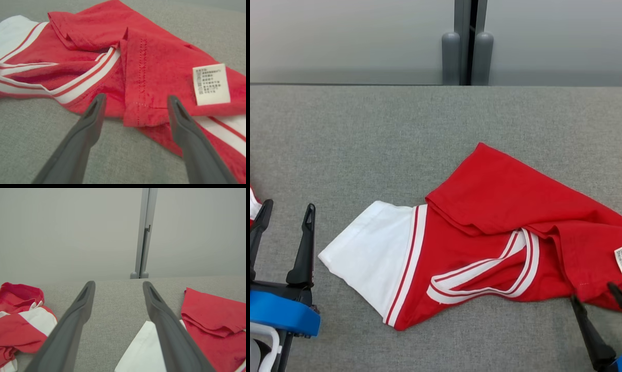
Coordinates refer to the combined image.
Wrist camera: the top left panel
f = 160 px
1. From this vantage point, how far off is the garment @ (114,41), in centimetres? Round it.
20 centimetres
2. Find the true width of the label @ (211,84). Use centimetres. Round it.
3 centimetres
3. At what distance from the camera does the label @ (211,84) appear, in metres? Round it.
0.12 metres
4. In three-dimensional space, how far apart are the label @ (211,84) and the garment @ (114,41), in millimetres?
127 millimetres
